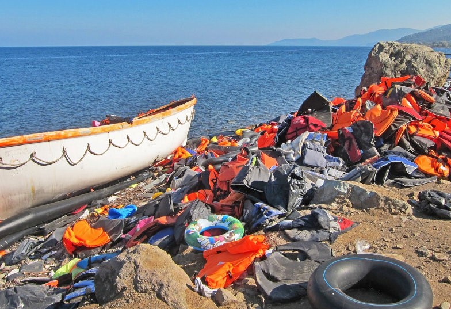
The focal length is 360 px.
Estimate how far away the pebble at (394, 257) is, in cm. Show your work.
Edge pixels: (381, 254), (404, 260)
Actual size ≈ 24.5 cm
Size in the image = √((404 − 381)² + (260 − 254)²) = 24 px
Distance = focal length × actual size / size in the image = 360 × 24.5 / 24 = 367.5 cm
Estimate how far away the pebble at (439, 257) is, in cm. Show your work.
Edge pixels: (431, 256), (447, 258)
Actual size ≈ 16.0 cm
Size in the image = √((447 − 431)² + (258 − 256)²) = 16 px
Distance = focal length × actual size / size in the image = 360 × 16.0 / 16 = 360.0 cm
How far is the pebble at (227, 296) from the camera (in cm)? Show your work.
Edge pixels: (214, 298), (236, 298)
Actual size ≈ 19.9 cm
Size in the image = 236 − 214 = 22 px
Distance = focal length × actual size / size in the image = 360 × 19.9 / 22 = 325.6 cm
